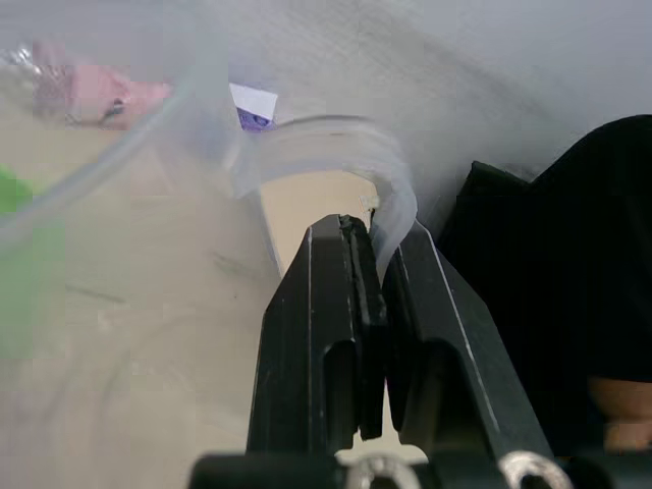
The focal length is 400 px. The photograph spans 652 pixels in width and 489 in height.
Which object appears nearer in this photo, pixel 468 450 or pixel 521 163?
pixel 468 450

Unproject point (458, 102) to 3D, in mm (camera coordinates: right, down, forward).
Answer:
(252, -266, 756)

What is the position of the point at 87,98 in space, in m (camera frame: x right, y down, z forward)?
(-0.238, -0.143, 0.390)

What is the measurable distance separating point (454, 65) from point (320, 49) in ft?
0.828

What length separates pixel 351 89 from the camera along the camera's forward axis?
2.242 feet

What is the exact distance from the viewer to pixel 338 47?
646mm

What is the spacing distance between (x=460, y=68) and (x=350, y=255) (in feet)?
2.495

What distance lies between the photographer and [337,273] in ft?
0.215

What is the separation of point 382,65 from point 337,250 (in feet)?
2.251

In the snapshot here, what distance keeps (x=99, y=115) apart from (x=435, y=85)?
0.564m

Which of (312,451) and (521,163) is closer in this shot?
(312,451)

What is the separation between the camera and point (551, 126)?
83.1cm

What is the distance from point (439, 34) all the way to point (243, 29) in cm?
33.1

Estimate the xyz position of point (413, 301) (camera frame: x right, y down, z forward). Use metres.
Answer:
(0.013, 0.009, 0.062)

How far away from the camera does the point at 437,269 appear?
0.219 ft

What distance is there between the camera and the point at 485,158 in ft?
2.750

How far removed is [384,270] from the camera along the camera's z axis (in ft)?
0.231

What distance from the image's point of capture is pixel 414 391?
6.4 cm

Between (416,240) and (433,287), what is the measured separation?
1.1 centimetres

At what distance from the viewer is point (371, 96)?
27.57 inches

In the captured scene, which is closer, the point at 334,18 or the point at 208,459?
the point at 208,459
